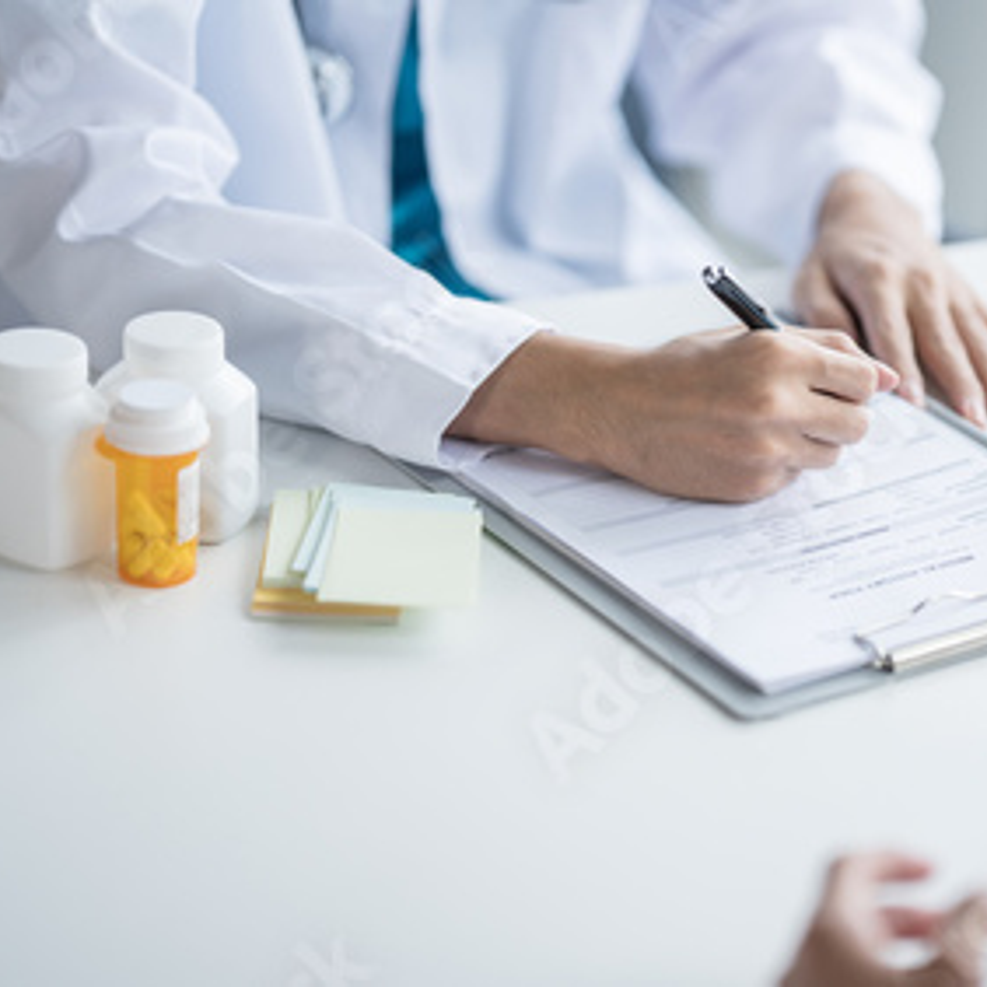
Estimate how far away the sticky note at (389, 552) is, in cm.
108.3
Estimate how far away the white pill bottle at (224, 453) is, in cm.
108.8
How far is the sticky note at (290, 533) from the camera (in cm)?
110.6
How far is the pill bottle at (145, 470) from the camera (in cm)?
104.6
